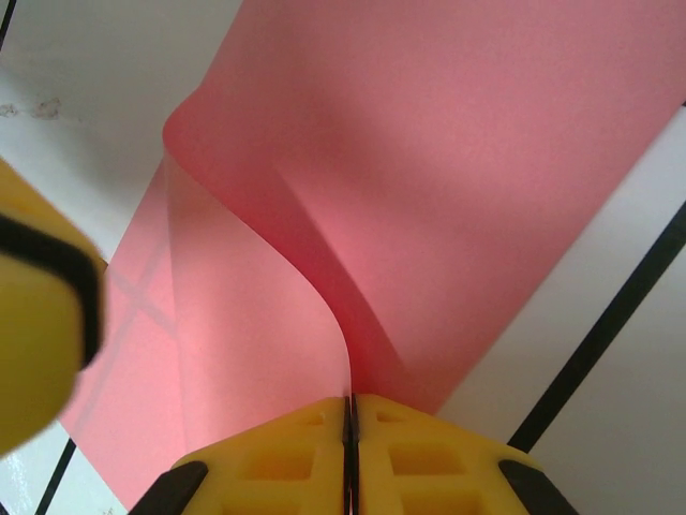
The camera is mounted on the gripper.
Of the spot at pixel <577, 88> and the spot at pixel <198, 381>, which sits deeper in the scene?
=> spot at pixel <198, 381>
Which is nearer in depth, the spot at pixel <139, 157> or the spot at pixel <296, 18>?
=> spot at pixel <296, 18>
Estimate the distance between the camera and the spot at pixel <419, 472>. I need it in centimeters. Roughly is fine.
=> 7
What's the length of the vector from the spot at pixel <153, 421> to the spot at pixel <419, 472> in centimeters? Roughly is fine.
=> 8
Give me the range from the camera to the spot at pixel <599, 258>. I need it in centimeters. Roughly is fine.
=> 8
